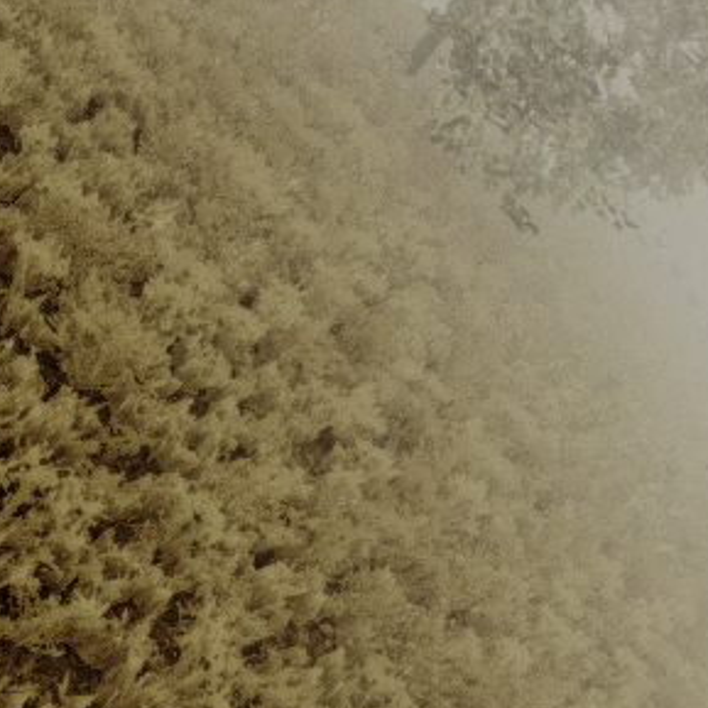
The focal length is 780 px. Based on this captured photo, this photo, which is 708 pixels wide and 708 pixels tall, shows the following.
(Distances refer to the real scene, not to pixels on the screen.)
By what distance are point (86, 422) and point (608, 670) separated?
6.24 m

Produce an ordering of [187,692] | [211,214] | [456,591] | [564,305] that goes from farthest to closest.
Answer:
[564,305], [211,214], [456,591], [187,692]

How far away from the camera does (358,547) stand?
20.1ft

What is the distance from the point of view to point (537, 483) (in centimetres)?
955

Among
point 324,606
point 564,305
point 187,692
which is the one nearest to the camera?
point 187,692

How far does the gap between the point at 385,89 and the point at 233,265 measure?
30.2ft

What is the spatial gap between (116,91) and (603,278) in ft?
52.6

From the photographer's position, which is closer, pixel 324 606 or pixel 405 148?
pixel 324 606

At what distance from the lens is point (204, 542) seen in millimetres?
4649

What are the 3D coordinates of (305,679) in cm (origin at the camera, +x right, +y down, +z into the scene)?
(-30, 205, 469)

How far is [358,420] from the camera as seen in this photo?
7014mm

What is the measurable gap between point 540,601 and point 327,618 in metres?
3.28

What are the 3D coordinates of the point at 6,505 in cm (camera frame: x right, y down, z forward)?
(-175, 79, 399)

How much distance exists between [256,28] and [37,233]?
22.9 ft

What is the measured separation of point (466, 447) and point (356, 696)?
3.34 m

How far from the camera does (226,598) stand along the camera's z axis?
189 inches

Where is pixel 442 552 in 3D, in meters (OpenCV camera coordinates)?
(0.79, 1.77, 6.70)

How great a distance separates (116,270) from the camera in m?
5.76

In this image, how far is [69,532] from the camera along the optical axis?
3916 millimetres

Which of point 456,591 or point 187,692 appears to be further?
point 456,591

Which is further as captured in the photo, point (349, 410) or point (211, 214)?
point (211, 214)

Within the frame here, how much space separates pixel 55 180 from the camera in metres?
5.85

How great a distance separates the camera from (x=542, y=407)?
11.2 meters
